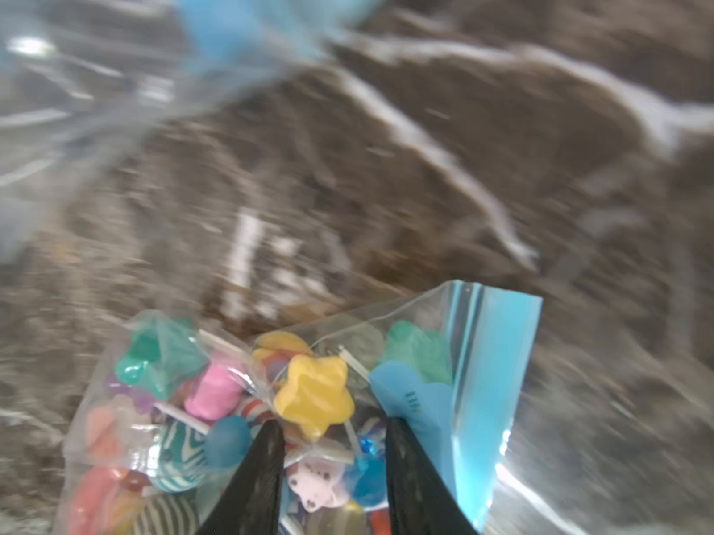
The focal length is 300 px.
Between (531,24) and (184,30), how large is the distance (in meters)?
0.100

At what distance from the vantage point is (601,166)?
0.289 ft

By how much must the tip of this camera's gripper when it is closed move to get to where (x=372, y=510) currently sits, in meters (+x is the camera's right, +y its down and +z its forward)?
(0.012, 0.023, 0.003)

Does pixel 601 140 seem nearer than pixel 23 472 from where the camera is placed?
Yes

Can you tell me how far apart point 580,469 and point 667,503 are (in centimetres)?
2.8

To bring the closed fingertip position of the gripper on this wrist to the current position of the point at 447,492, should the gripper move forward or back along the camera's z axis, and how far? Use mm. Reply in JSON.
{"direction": "back", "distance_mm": 26}

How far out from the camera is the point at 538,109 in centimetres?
8.7

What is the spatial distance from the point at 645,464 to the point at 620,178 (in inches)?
3.35

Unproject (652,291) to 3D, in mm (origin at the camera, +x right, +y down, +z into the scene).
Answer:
(84, 7, 93)

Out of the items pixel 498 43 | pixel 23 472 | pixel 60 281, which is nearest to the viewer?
pixel 498 43

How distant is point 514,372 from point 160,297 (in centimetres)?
12.4

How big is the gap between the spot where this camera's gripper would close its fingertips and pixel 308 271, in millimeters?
50

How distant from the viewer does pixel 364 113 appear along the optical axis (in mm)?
90

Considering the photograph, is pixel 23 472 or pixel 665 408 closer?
pixel 665 408

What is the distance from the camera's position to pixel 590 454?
0.104m

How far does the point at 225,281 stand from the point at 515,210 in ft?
0.312

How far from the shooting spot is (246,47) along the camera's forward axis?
3.48 inches

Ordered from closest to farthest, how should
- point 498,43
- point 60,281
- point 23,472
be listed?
point 498,43 < point 60,281 < point 23,472

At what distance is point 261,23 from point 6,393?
179 mm

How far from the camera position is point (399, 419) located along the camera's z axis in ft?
0.299

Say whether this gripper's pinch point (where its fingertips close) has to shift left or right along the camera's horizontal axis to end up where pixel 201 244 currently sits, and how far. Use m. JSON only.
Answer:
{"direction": "left", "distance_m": 0.047}

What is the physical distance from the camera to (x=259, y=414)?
94 millimetres

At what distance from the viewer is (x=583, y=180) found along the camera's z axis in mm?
89

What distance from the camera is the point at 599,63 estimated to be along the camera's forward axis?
0.084 meters

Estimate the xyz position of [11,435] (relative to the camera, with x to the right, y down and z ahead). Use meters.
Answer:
(-0.159, 0.072, 0.124)

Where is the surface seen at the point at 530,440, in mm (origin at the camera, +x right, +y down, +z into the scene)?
(57, 54, 104)

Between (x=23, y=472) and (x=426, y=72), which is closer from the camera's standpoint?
(x=426, y=72)
